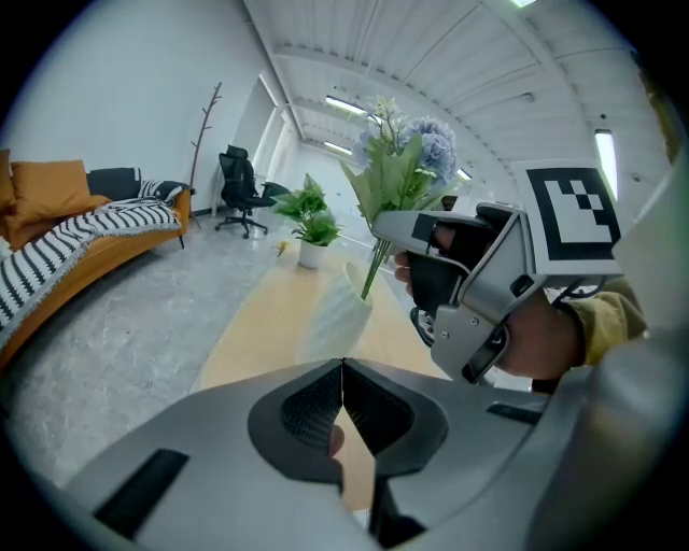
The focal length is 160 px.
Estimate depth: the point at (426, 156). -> Maybe 4.8 inches.
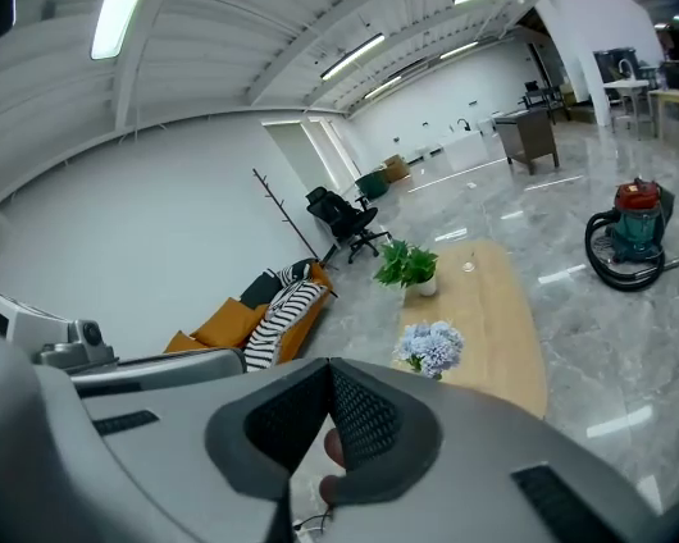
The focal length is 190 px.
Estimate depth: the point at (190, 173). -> Maybe 64.6 inches.
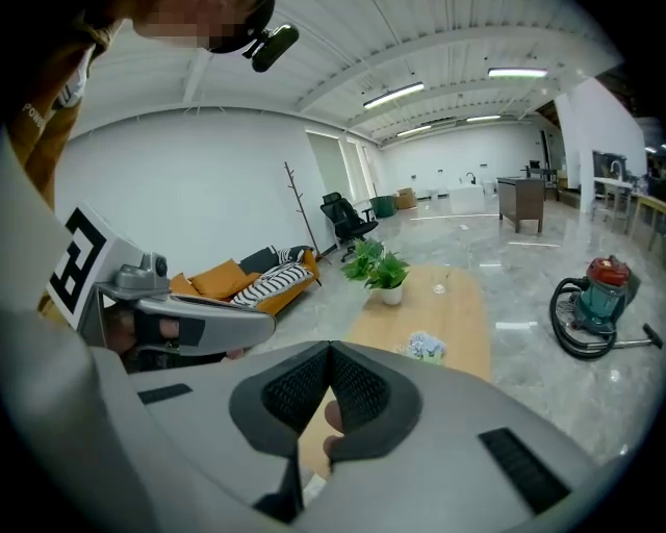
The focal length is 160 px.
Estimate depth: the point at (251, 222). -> Maybe 74.8 inches.
